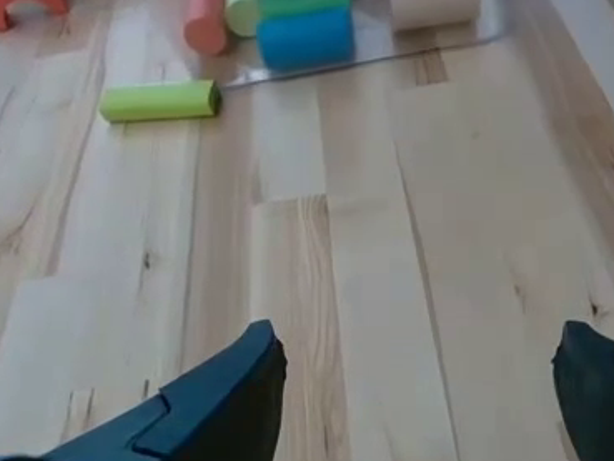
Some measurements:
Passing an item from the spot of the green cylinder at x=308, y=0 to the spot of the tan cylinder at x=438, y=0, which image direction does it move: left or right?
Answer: right
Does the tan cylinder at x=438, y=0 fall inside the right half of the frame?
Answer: yes
